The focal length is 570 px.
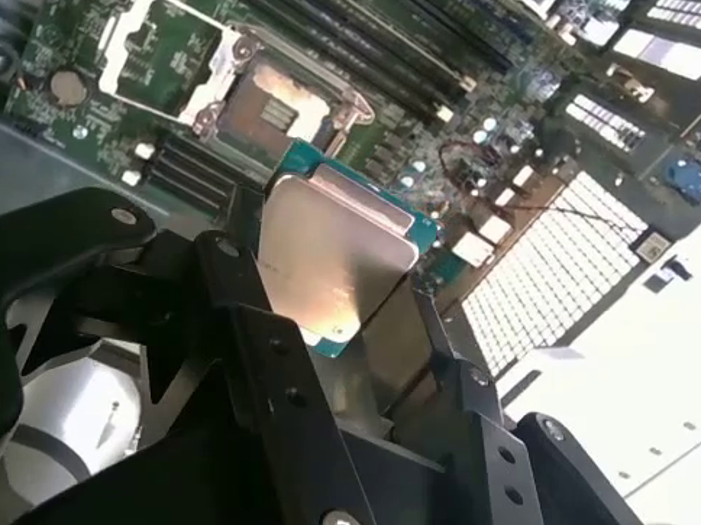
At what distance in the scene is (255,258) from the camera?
11.9cm

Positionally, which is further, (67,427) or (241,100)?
(67,427)

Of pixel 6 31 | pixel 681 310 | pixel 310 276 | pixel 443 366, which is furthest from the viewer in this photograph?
pixel 681 310

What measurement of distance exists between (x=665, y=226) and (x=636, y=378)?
12.05 inches

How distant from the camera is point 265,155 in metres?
0.362

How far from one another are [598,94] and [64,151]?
0.320m

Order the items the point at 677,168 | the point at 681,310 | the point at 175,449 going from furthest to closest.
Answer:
the point at 681,310 > the point at 677,168 > the point at 175,449

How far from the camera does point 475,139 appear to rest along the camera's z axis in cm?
36.1

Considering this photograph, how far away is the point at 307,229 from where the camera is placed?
0.141 metres

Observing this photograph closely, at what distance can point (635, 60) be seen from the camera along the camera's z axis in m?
0.320

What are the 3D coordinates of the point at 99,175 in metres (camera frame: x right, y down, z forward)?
(-0.161, -0.056, 0.355)

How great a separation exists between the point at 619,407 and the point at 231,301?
0.535 meters

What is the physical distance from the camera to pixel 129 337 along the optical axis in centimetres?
10.0

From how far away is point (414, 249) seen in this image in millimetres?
148

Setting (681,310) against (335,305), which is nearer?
(335,305)

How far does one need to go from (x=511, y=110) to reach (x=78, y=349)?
0.325 metres

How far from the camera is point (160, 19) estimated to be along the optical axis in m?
0.318

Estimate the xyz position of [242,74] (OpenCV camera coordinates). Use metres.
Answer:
(-0.063, -0.110, 0.333)

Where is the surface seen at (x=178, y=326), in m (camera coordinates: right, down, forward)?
(-0.031, 0.012, 0.102)

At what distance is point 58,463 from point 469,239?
319mm

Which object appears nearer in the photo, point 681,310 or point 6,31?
point 6,31

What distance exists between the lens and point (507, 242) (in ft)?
1.214

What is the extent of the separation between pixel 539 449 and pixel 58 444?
379 millimetres
